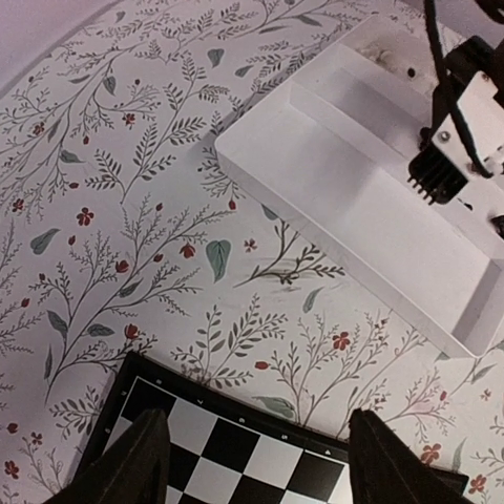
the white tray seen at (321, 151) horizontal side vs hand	right
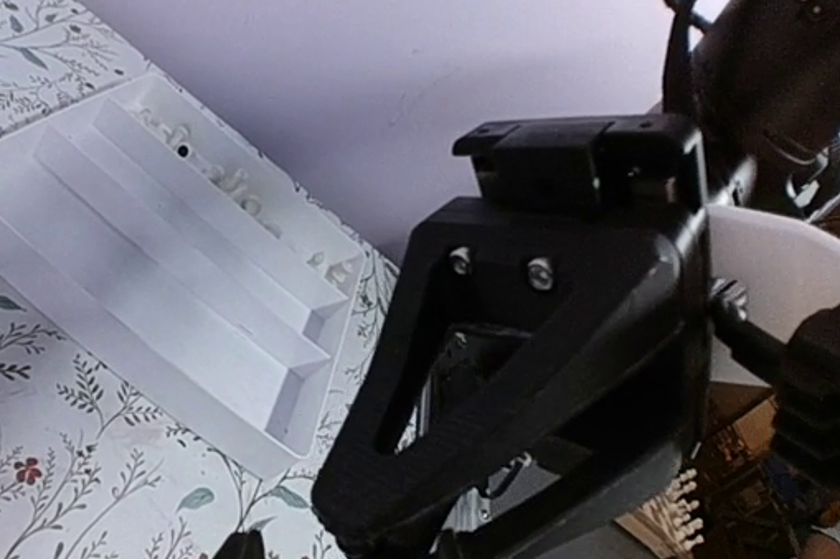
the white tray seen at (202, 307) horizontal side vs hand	left
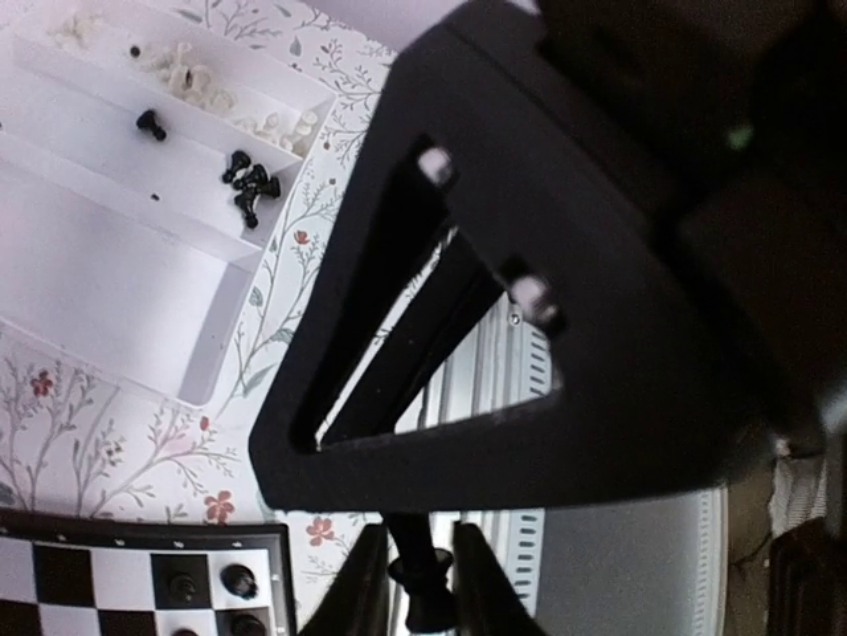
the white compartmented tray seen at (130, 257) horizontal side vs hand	left
